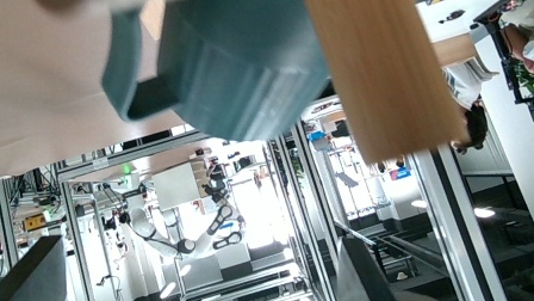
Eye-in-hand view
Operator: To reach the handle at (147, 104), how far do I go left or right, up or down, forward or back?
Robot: left by 0.9 inches, up by 2.1 inches, forward by 1.0 inches
